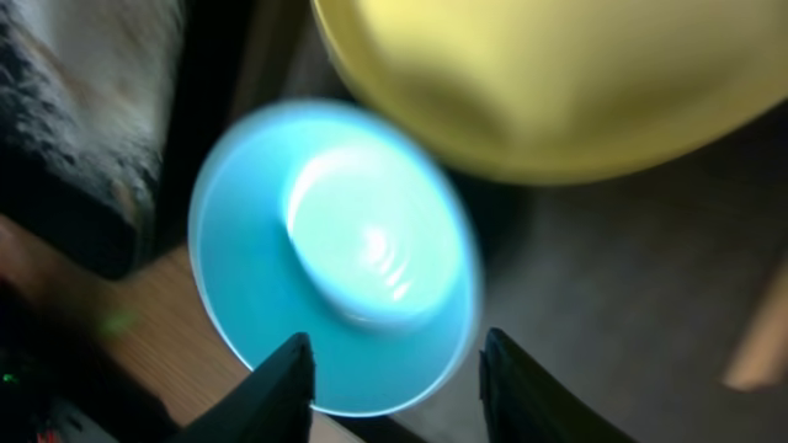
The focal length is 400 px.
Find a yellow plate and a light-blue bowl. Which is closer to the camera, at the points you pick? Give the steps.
Yellow plate: at (550, 91), depth ≈ 14.5 cm
Light-blue bowl: at (392, 340), depth ≈ 18.0 cm
Compare the depths: 14.5 < 18.0
Closer: yellow plate
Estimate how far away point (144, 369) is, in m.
0.27
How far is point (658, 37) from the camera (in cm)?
13.1
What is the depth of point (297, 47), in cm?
17.7
